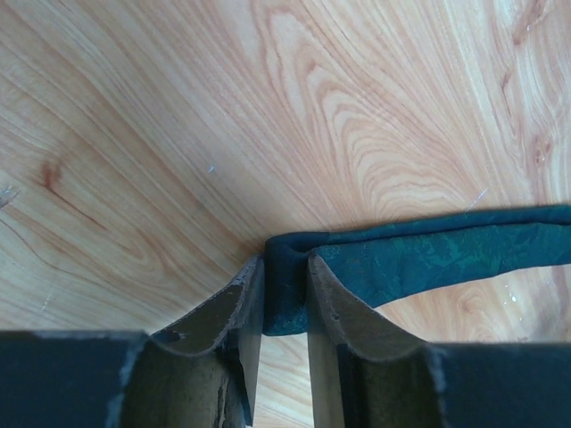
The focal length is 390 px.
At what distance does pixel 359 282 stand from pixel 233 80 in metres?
0.104

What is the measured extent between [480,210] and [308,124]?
0.465ft

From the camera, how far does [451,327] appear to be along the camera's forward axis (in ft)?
0.860

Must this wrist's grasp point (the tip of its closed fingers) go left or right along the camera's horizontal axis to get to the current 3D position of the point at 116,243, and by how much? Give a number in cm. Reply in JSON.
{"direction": "left", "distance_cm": 5.2}

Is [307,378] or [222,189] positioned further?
[307,378]

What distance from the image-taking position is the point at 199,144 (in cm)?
12.4

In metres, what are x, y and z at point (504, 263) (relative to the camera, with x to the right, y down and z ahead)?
(0.142, 0.032, 0.247)

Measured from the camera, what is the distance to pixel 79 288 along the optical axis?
11.9cm

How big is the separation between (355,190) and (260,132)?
0.179ft

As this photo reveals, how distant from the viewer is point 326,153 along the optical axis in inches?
5.98

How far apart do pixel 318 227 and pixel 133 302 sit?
0.078 m

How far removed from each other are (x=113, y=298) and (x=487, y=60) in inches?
7.59

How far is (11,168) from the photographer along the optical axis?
99 millimetres

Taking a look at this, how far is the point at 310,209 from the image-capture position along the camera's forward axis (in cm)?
15.7

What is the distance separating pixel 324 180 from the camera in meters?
0.156

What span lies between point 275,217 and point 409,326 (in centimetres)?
13.4

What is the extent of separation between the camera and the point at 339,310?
3.57 inches

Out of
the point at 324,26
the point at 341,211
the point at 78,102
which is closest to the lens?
the point at 78,102

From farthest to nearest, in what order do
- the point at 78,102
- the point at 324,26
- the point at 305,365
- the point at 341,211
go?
1. the point at 305,365
2. the point at 341,211
3. the point at 324,26
4. the point at 78,102

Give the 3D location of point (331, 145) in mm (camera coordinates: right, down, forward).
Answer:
(18, -27, 152)

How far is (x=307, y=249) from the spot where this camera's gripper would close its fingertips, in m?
0.014

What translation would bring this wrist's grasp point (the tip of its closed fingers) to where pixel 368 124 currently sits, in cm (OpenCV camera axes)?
(3.5, -5.5, 0.9)

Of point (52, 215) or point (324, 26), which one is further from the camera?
point (324, 26)

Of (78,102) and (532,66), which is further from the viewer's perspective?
(532,66)

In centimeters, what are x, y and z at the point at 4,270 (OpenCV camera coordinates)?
(-7.8, 1.6, 10.6)

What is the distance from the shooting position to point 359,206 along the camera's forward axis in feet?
0.565

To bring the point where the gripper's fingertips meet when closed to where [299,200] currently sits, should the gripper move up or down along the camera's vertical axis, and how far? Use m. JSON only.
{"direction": "up", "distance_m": 0.024}
